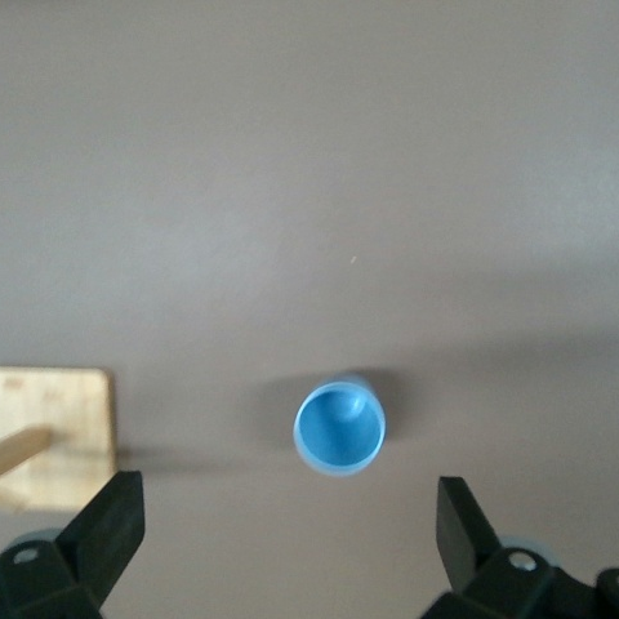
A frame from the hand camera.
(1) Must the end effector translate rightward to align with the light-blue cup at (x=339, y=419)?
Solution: yes
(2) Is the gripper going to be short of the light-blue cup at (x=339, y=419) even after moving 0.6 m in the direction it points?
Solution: no
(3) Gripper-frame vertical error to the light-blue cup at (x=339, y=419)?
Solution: 0.083 m down
